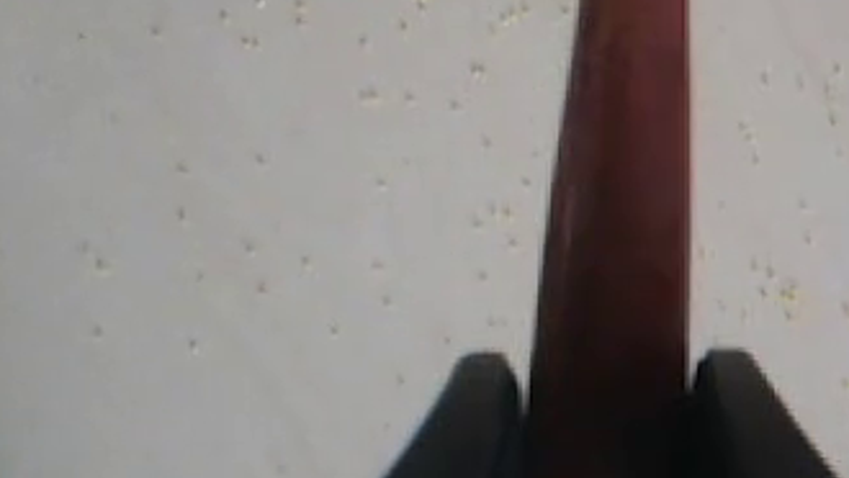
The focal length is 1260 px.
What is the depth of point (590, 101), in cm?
11.0
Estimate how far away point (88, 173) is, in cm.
31.4
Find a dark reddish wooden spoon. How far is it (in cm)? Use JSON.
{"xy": [611, 327], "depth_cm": 10.5}
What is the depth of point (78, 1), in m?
0.310
